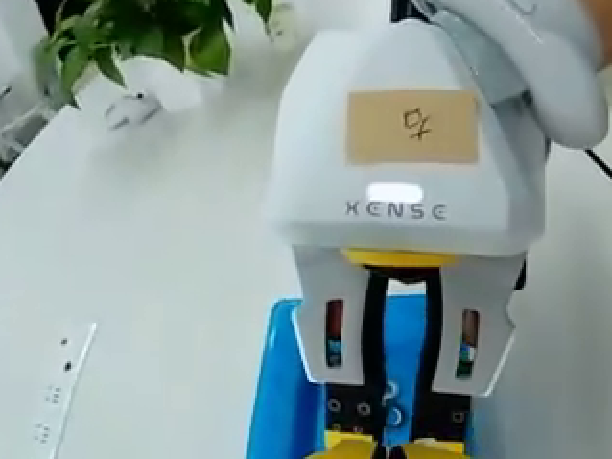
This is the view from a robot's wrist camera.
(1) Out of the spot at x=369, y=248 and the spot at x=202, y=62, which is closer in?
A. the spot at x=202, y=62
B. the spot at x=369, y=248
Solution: B
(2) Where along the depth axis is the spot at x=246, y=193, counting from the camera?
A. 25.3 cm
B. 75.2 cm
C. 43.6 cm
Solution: C
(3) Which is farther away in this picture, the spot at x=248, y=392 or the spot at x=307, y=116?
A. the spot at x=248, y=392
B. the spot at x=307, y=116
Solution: A
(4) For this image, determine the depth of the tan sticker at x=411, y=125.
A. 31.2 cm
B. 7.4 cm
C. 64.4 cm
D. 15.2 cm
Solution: B
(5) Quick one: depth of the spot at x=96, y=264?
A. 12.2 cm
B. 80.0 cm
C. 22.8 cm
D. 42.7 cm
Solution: D
